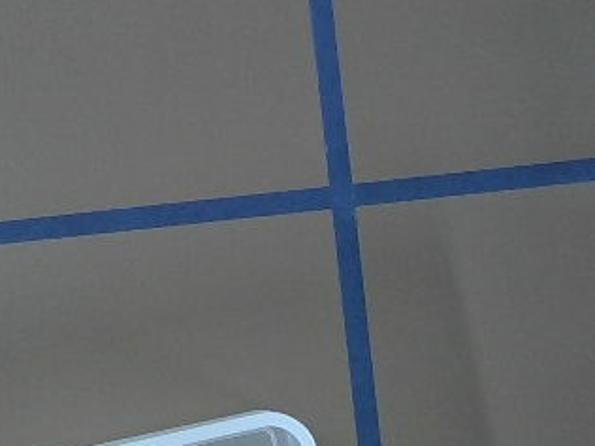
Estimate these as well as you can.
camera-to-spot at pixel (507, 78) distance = 38.7 cm
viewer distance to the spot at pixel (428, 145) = 38.3 cm
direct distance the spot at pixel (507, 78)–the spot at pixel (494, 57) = 1.1 cm
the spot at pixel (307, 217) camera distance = 37.9 cm
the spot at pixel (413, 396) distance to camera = 37.1 cm
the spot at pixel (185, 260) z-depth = 37.6 cm
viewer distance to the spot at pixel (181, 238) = 37.7 cm
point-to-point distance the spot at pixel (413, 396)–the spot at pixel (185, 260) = 11.3 cm
